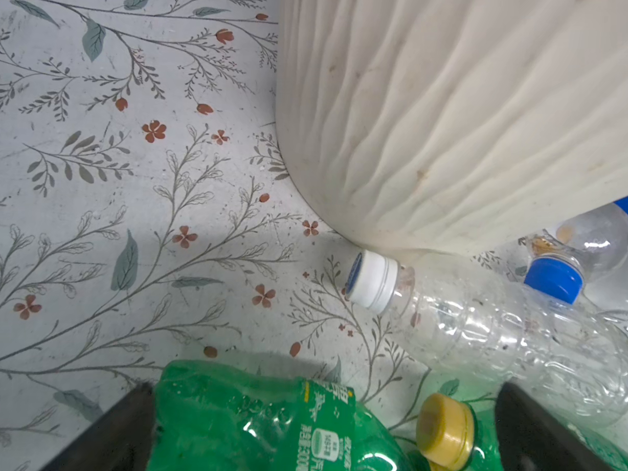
What's the spacing between the jaw tips and the crushed green bottle at (256,437)? Measure in centimetres.
The distance separating the crushed green bottle at (256,437) from the fingertips is 8.5 cm.

